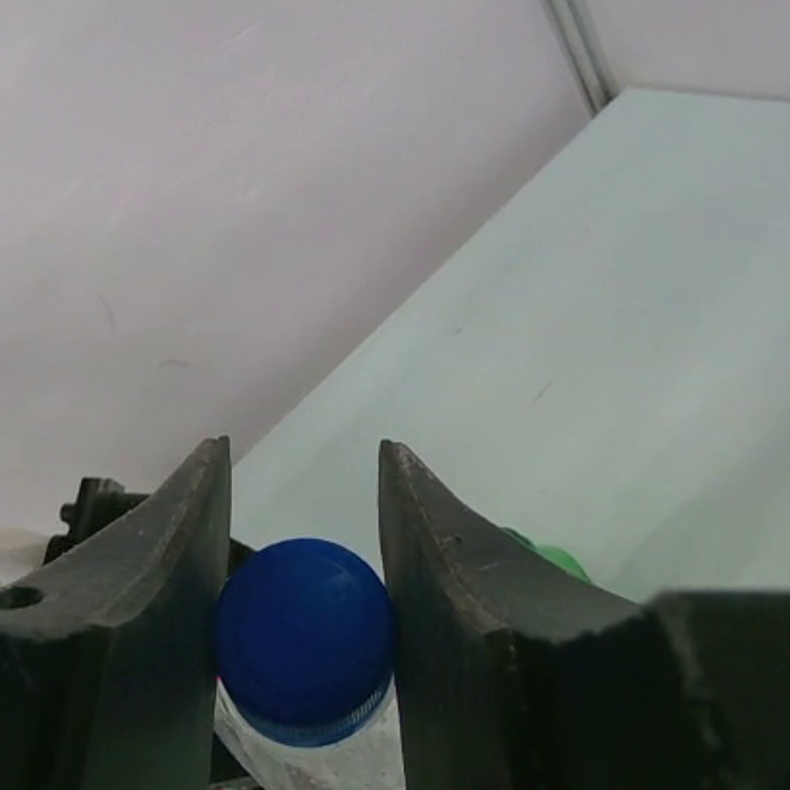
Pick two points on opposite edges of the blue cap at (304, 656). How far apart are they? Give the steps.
Actual span ~ 3.0 cm
Edge pixels: (304, 539), (304, 746)
Span in the image = 746 - 539 = 207 px
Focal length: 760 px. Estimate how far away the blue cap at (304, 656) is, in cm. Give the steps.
Distance from the camera = focal length * actual span / span in the image = 760 * 3.0 / 207 = 11.0 cm
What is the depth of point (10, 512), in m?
0.825
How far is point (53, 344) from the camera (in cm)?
77.4
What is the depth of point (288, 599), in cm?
11.6
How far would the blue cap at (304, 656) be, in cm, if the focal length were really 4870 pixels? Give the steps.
Distance from the camera = focal length * actual span / span in the image = 4870 * 3.0 / 207 = 70.6 cm
